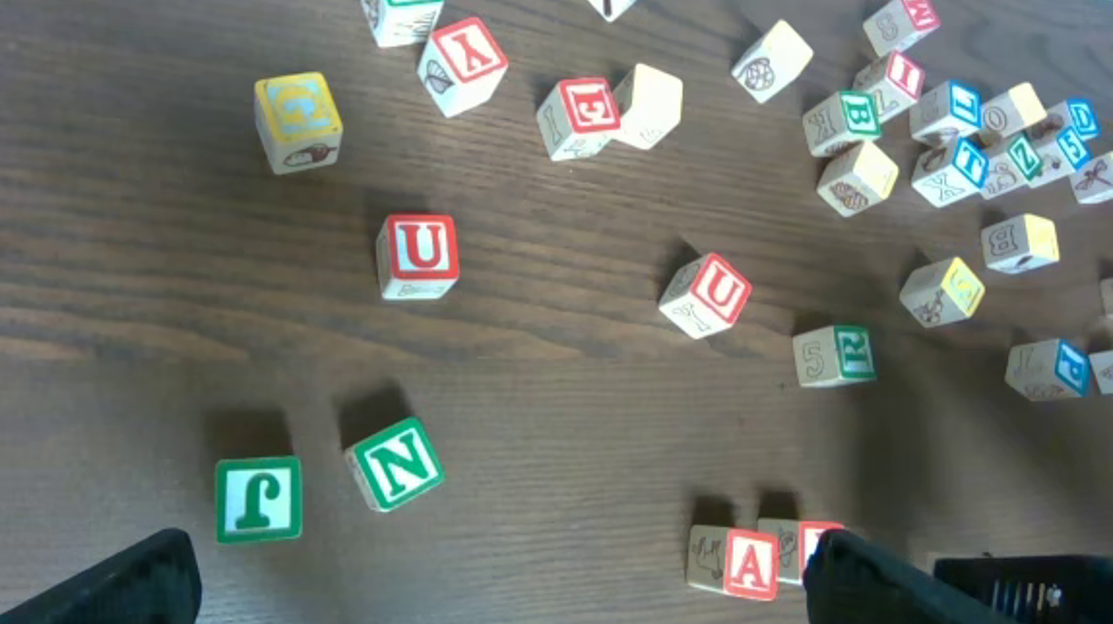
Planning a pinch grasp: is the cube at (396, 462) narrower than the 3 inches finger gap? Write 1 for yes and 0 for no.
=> 1
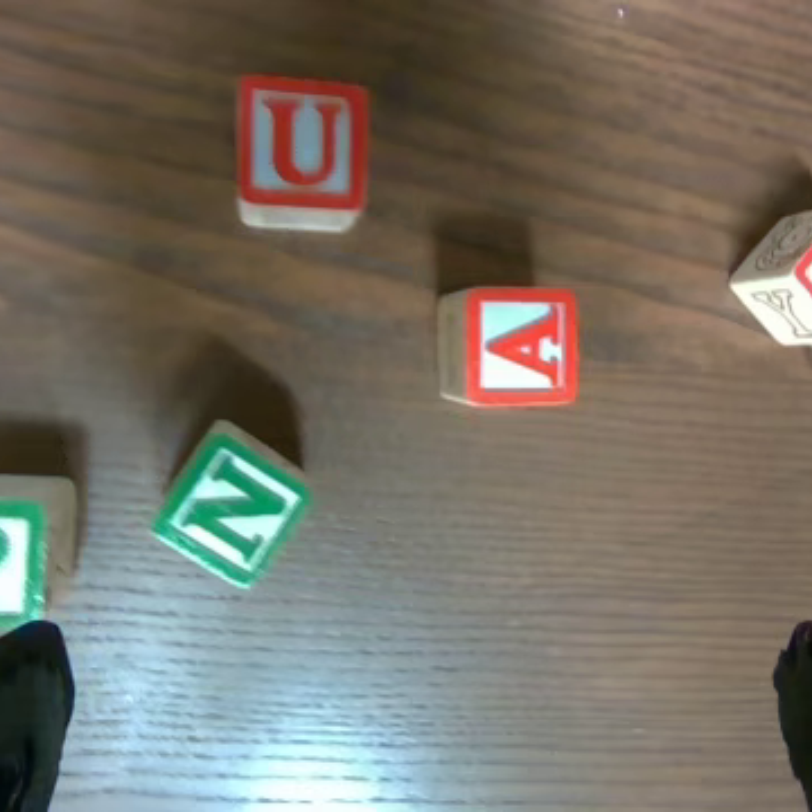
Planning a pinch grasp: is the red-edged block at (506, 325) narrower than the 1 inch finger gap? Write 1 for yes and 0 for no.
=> 0
